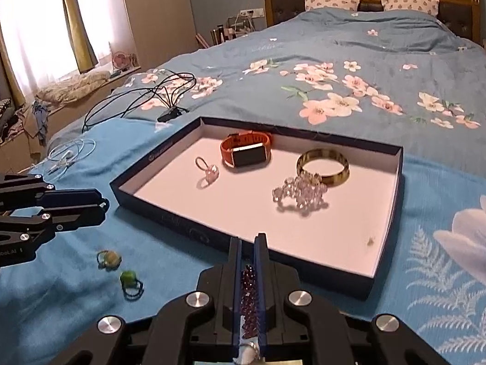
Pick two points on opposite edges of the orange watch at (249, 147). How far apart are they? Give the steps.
True size: about 6.4 cm
Opposite edges: (221, 153), (271, 144)
Apparent size = sqrt((271 - 221)^2 + (153 - 144)^2) = 51 px
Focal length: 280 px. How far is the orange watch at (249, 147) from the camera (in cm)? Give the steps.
Distance = focal length * true size / apparent size = 280 * 6.4 / 51 = 35.1 cm
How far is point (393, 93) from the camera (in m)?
0.72
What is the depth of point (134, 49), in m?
2.29
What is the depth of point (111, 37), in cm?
234.9
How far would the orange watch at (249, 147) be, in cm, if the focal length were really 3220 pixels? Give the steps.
Distance = focal length * true size / apparent size = 3220 * 6.4 / 51 = 404.1 cm
